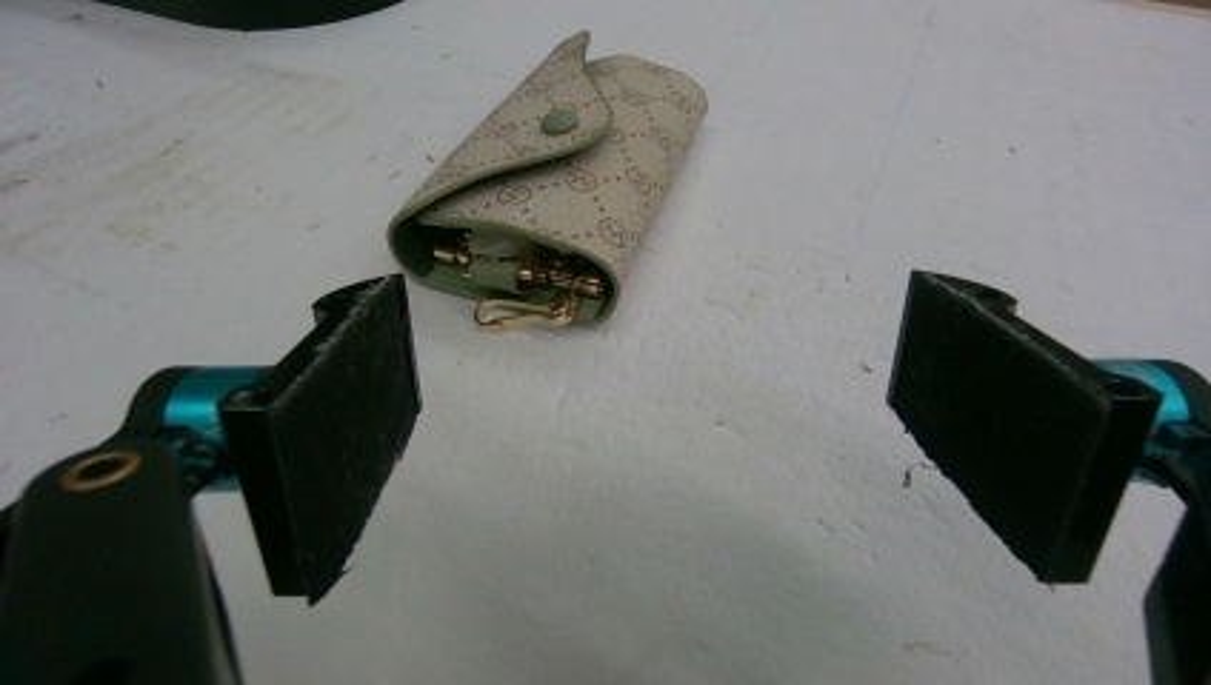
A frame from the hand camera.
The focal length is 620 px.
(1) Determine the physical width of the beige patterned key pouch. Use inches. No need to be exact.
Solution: 2 inches
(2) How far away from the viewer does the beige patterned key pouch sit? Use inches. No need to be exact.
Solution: 6 inches
